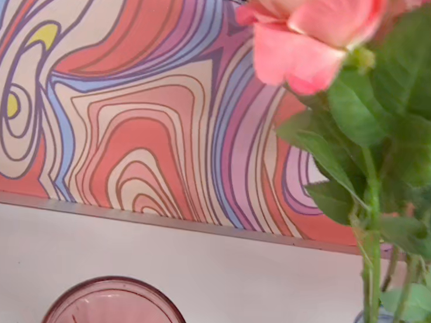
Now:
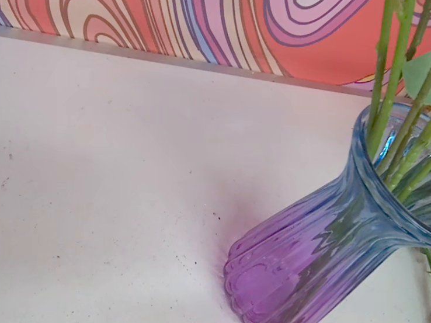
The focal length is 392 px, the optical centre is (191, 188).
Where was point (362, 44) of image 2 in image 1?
hidden
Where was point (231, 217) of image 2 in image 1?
out of view
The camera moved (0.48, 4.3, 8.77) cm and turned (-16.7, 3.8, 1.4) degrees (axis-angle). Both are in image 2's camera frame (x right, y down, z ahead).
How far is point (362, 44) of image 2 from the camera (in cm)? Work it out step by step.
Match in image 1: hidden, so can't triangulate
Depth by eye ≈ 63.2 cm
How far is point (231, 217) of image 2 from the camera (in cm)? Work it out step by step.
Match in image 1: out of view, so can't triangulate
Depth by eye ≈ 45.3 cm
